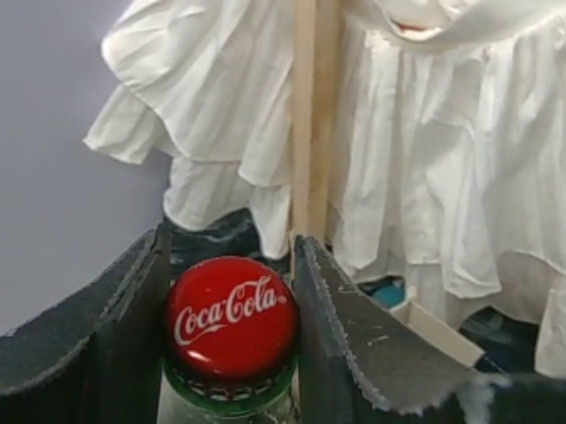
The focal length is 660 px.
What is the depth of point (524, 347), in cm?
58.7
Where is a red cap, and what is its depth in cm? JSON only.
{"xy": [233, 315], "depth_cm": 9.6}
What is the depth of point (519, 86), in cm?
39.2
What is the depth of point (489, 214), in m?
0.429
